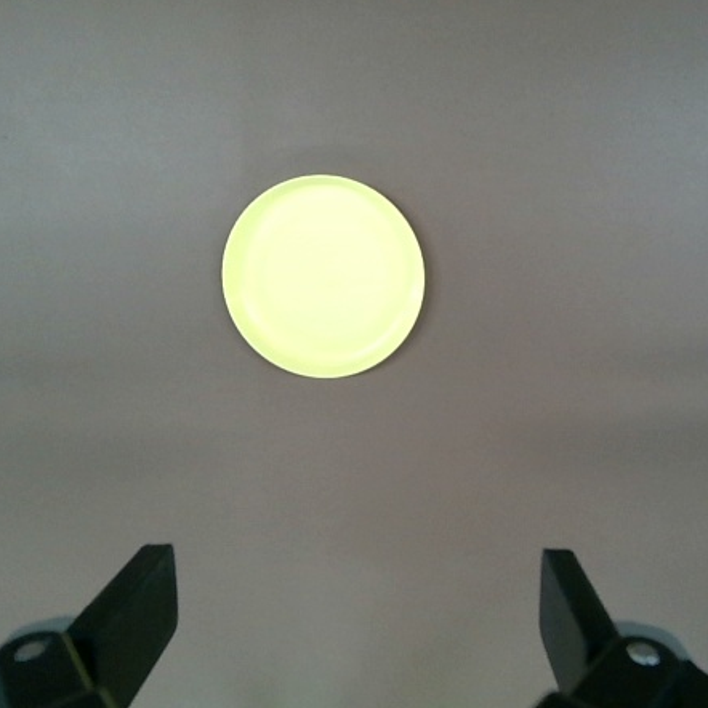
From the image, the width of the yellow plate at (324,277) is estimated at 187 millimetres.
